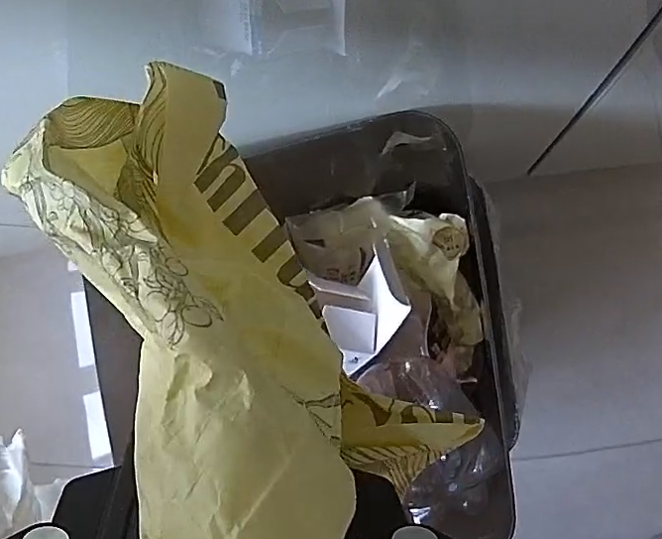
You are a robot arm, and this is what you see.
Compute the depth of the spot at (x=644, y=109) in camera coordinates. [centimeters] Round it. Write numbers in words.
Twenty-nine centimetres
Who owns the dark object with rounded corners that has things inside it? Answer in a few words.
Can't tell from the photo.
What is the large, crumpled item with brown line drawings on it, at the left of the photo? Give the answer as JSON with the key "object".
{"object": "crumpled yellow paper wrapper or bag"}
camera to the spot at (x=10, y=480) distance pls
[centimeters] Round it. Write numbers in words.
Fourteen centimetres
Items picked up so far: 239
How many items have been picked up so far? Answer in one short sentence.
So far, 239 items have been picked up.
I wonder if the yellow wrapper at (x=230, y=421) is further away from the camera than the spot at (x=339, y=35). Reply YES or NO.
NO
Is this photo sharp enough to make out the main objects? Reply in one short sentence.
Yes, the main objects can be made out clearly, though some fine detail is soft.
